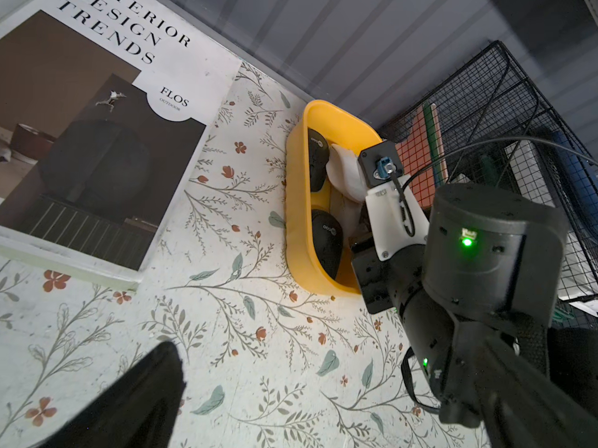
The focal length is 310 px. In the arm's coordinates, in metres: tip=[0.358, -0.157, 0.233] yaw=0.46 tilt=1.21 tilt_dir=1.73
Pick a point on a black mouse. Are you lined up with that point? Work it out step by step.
Black mouse: at (318, 147)
Going straight down, the gripper lands at: (153, 395)
Error right in the image ≈ 0.118 m
Error up in the image ≈ 0.271 m
Image right, in the arm's axes = (cos(yaw), sin(yaw)) = (cos(0.46), sin(0.46)) = (0.896, 0.444)
Image up, in the arm's axes = (-sin(yaw), cos(yaw)) = (-0.444, 0.896)
Move = error right × image right + error up × image up = 0.118 × (0.896, 0.444) + 0.271 × (-0.444, 0.896) = (-0.015, 0.295) m
Goal = tip + move = (0.358, -0.157) + (-0.015, 0.295) = (0.343, 0.138) m
Distance to move = √((-0.015)² + 0.295²) = 0.295 m
Lined up (within 0.02 m)? 0.295 ≥ 0.02, so no
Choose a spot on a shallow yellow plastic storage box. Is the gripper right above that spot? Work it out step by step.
Shallow yellow plastic storage box: at (339, 126)
Going straight down, the gripper lands at: (153, 395)
Error right in the image ≈ 0.152 m
Error up in the image ≈ 0.322 m
Image right, in the arm's axes = (cos(yaw), sin(yaw)) = (cos(0.46), sin(0.46)) = (0.896, 0.444)
Image up, in the arm's axes = (-sin(yaw), cos(yaw)) = (-0.444, 0.896)
Move = error right × image right + error up × image up = 0.152 × (0.896, 0.444) + 0.322 × (-0.444, 0.896) = (-0.007, 0.356) m
Goal = tip + move = (0.358, -0.157) + (-0.007, 0.356) = (0.351, 0.199) m
Distance to move = √((-0.007)² + 0.356²) = 0.356 m
Lined up (within 0.02 m)? 0.356 ≥ 0.02, so no
